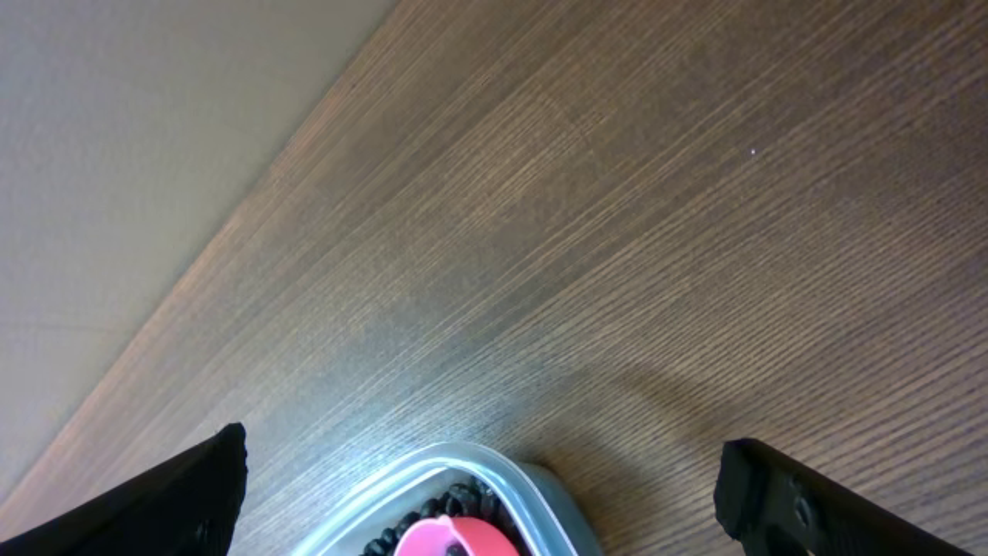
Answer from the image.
In 3D, how far are the fingertips from the pink plastic measuring scoop? (Unit: cm) Answer: It's 14.4 centimetres.
